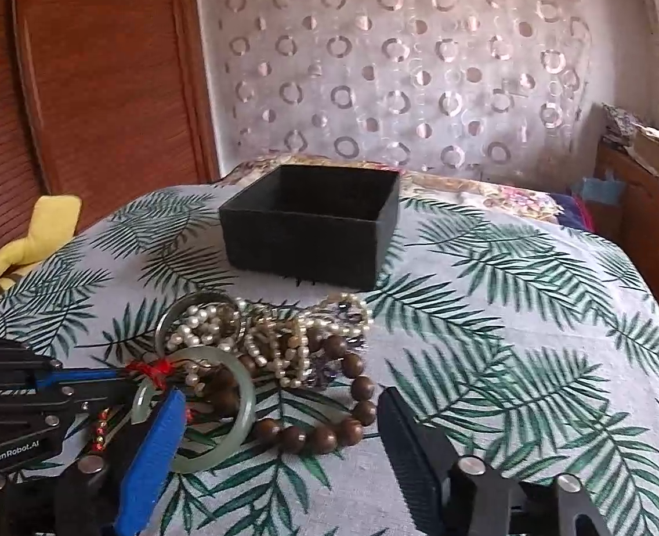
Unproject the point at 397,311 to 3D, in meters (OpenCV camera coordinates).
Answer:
(0.048, 0.030, 0.248)

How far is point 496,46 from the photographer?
5.128 ft

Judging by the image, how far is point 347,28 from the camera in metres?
1.75

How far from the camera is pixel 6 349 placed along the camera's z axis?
137mm

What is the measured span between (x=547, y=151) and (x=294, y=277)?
6.921 feet

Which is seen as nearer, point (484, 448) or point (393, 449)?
point (393, 449)

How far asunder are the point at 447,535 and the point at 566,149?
2.29 meters

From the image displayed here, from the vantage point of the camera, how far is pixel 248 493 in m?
0.14

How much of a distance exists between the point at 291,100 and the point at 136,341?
2.16m

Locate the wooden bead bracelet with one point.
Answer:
(323, 441)

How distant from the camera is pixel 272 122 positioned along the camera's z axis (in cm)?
218.0

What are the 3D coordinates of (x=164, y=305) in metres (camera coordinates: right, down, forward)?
(-0.129, 0.028, 0.258)

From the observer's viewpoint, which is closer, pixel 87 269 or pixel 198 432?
pixel 198 432

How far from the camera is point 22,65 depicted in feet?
1.75

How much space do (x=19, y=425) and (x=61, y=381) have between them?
0.05 metres

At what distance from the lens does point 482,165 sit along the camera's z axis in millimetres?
1958

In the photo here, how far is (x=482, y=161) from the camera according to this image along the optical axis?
194.4cm

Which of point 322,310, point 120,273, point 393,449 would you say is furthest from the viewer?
point 120,273
